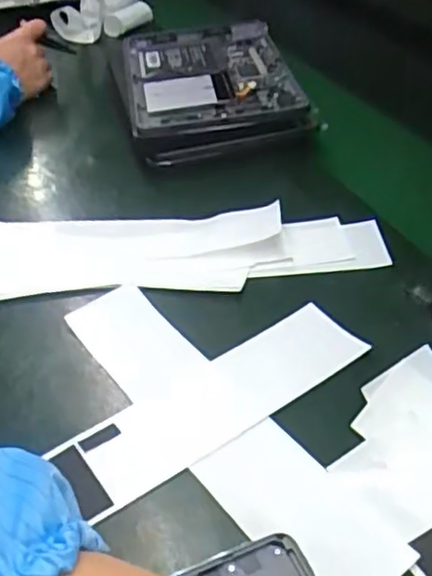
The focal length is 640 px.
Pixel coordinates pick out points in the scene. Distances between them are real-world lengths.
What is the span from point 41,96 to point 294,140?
357mm

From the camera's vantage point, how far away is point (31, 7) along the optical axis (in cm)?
104.6

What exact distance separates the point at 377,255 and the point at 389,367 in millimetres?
132

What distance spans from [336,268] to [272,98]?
0.22 metres

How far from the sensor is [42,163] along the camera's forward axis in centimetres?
68.3

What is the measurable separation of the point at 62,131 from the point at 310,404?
491mm

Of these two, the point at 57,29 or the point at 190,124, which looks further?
the point at 57,29

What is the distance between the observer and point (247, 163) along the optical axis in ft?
2.10

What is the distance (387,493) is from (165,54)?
59.4 cm

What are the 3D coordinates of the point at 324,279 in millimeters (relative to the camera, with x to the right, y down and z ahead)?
(80, -6, 487)

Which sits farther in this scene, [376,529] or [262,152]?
[262,152]

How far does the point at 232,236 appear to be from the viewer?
1.731 feet

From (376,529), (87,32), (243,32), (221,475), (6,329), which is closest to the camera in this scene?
(376,529)

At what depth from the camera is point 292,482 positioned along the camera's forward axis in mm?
349

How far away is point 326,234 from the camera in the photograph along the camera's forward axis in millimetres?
533

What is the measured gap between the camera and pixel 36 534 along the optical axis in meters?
0.20

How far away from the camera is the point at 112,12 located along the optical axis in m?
0.99

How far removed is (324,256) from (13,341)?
241 millimetres

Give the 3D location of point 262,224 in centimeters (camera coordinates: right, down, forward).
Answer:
(3.9, -5.3, 53.9)

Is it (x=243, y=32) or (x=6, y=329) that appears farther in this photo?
(x=243, y=32)

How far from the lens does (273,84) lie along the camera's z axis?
0.66 m

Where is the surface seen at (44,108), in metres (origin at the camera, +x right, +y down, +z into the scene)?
(-0.210, -0.219, 0.777)

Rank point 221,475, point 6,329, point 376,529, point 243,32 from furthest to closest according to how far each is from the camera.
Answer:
point 243,32 > point 6,329 > point 221,475 > point 376,529
